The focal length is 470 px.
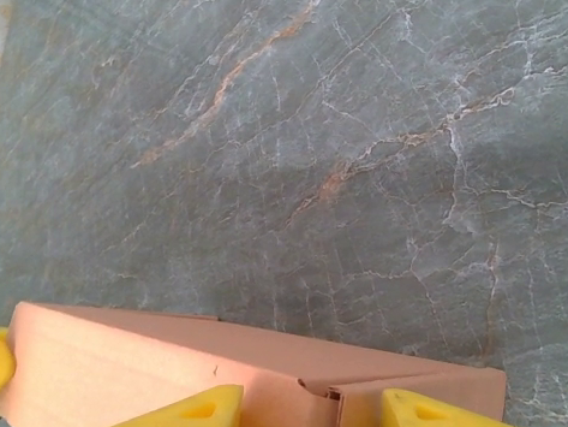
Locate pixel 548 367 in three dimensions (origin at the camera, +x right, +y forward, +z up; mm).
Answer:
(87, 145, -50)

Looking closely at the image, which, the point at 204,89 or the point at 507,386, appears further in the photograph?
the point at 204,89

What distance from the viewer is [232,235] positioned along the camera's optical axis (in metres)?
0.263

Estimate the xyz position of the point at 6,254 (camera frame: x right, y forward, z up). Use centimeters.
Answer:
(-27.7, 48.6, -4.1)

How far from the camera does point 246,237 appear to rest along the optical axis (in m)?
0.255

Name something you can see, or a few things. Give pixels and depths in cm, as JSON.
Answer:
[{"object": "box", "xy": [109, 359], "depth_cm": 13.4}]

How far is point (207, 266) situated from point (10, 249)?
0.308m

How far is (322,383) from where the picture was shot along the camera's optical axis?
0.088m

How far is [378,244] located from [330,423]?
12.2 cm

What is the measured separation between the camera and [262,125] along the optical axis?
0.264 m

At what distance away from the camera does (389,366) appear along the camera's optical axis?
124mm

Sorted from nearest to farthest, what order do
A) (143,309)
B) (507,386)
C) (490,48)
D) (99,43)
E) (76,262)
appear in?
1. (507,386)
2. (490,48)
3. (143,309)
4. (76,262)
5. (99,43)

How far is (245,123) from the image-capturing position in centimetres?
27.4

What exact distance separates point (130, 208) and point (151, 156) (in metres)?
0.040

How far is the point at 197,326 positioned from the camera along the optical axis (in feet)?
0.571

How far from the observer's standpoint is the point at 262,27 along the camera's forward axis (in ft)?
0.927

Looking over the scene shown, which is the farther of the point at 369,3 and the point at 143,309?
the point at 143,309

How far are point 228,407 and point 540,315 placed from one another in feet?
0.389
